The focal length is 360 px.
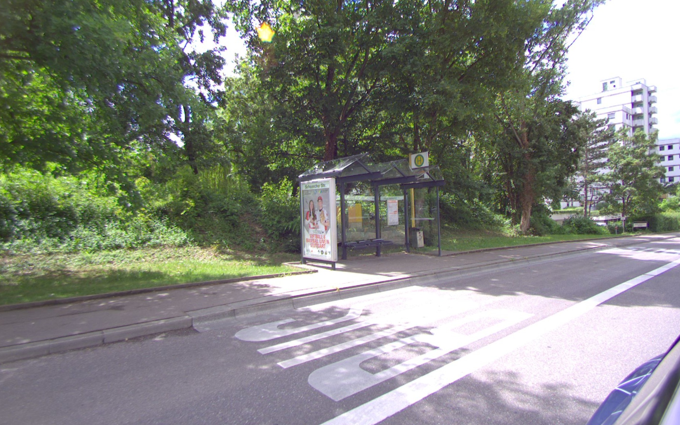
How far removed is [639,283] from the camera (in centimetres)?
796

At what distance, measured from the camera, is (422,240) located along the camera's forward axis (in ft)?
42.7

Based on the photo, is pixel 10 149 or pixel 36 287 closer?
pixel 36 287

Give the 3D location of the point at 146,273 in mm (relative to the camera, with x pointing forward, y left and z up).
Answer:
(7880, 4255, -1285)

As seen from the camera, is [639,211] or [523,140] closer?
[523,140]

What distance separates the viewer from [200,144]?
19.0 m

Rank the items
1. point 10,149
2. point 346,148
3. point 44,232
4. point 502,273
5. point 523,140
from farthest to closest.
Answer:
point 523,140 → point 346,148 → point 44,232 → point 502,273 → point 10,149

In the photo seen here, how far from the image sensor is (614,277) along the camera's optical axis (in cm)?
868

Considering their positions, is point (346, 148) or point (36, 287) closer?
point (36, 287)

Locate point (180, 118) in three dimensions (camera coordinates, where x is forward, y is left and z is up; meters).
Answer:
(6.62, 2.95, 1.67)

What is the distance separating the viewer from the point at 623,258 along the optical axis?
12771 mm

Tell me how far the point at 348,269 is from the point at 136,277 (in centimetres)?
467

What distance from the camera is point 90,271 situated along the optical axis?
8435 millimetres

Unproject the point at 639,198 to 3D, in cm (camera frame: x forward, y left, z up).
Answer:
(3362, -2764, 125)

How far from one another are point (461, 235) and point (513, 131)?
844 cm

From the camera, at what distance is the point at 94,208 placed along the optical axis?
11345 mm

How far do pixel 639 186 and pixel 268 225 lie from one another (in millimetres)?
34314

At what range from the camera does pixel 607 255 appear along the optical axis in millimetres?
13905

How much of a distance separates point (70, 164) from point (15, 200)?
10.1 feet

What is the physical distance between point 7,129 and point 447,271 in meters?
10.6

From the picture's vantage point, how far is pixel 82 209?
11.0 m

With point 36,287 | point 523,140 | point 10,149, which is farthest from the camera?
point 523,140

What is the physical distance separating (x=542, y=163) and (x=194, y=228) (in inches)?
833
